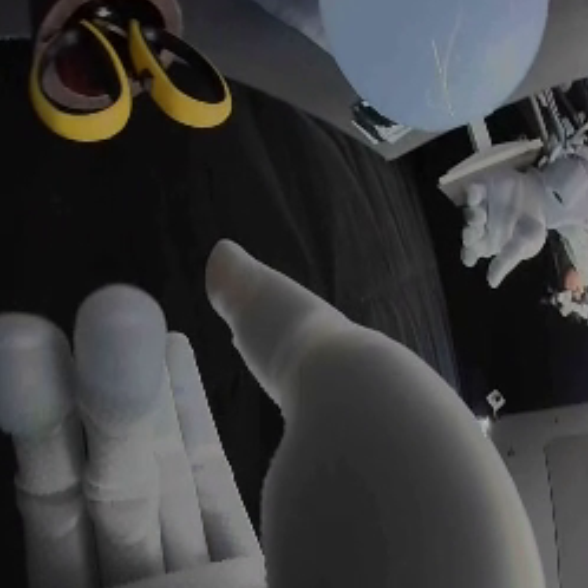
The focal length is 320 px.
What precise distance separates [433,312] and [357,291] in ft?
4.080

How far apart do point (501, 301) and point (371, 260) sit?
1766 mm

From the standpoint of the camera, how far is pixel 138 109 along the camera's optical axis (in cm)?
62.0

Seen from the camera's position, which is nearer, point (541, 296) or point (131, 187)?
point (131, 187)

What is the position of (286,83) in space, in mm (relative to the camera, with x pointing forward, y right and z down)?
(452, -7, -251)

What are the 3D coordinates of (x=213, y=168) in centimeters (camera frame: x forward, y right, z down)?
(75.7, -18.7, -24.9)

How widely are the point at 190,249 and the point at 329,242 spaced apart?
0.581m

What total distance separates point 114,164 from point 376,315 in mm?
1065

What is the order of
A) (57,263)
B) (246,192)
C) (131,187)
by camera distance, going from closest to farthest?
(57,263) < (131,187) < (246,192)

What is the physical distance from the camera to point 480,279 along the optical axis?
2510 mm

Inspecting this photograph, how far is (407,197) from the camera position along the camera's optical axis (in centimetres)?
226.1

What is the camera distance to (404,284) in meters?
1.748

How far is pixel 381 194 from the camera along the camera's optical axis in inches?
69.23

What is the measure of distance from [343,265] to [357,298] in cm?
11.8

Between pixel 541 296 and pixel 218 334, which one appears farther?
pixel 541 296

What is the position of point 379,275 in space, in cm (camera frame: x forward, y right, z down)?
(144.4, 38.4, -7.7)

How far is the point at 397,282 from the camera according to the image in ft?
5.428

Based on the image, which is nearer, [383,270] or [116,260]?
[116,260]

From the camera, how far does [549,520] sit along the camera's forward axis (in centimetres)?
135.3

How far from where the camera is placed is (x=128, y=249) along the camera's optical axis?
0.537 metres

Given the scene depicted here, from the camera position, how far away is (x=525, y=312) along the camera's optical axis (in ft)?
7.713

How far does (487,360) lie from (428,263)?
95.4 centimetres

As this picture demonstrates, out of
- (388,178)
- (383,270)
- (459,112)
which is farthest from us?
(388,178)
